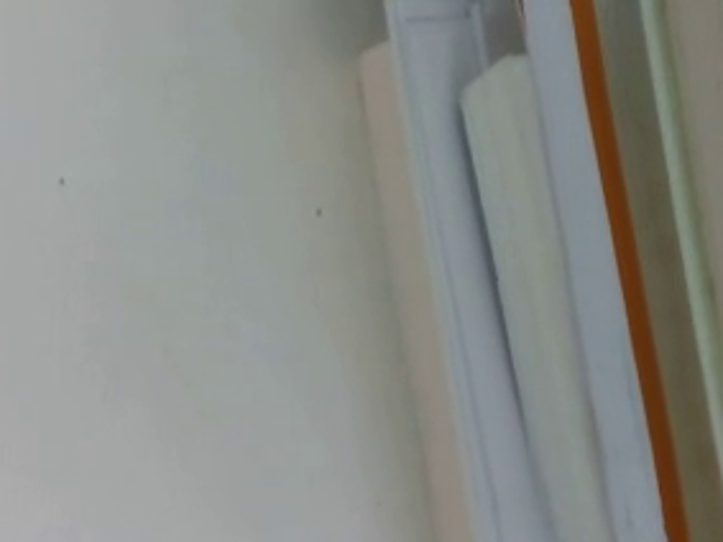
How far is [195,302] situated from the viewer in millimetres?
320

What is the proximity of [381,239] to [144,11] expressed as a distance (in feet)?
0.239

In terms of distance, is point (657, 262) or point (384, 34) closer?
point (657, 262)

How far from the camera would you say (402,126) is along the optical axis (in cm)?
33.5

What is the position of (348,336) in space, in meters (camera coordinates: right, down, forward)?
(-0.003, 0.014, 0.338)

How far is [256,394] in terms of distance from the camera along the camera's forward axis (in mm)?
324

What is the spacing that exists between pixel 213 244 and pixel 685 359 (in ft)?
0.333

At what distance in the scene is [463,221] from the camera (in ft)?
1.010

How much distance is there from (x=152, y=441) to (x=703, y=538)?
10.9cm

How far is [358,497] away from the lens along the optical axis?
1.094 feet

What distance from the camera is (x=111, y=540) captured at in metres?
0.302

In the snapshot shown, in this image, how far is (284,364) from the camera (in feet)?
1.078

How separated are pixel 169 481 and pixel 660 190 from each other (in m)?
0.112

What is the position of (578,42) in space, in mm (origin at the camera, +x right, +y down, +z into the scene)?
(41, -43, 287)

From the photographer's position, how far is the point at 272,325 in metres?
0.328

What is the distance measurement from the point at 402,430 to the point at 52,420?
0.081 metres

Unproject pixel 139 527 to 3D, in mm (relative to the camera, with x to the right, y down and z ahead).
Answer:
(-43, 50, 305)

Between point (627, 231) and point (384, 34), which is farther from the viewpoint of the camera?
point (384, 34)

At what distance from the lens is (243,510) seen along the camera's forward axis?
318 mm

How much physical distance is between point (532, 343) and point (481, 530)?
0.125ft
